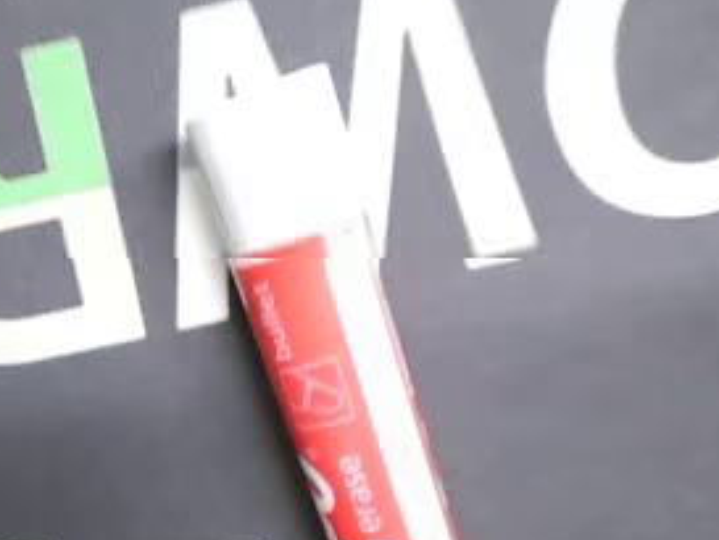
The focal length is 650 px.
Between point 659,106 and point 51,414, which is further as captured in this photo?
point 659,106

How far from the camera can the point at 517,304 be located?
0.367ft

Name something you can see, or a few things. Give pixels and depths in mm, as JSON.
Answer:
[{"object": "red marker", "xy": [364, 462], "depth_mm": 96}]

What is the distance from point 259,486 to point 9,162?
0.06 m

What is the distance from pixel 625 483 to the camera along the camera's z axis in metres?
0.12

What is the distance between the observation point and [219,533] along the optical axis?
100mm

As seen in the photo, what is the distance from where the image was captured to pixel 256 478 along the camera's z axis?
4.02 inches

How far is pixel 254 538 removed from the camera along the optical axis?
0.10 m

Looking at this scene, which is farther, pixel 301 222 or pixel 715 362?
pixel 715 362

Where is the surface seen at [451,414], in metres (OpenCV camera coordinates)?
(0.014, 0.023, 0.110)

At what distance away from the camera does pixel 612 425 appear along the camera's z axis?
0.382 ft

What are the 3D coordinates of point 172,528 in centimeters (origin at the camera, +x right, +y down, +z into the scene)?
(-2.9, 4.2, 9.8)

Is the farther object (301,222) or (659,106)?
(659,106)

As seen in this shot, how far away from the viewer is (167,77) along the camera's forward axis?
3.87 inches

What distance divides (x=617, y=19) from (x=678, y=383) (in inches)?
2.13

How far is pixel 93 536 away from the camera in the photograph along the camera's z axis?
0.310ft

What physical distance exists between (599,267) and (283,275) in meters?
0.05
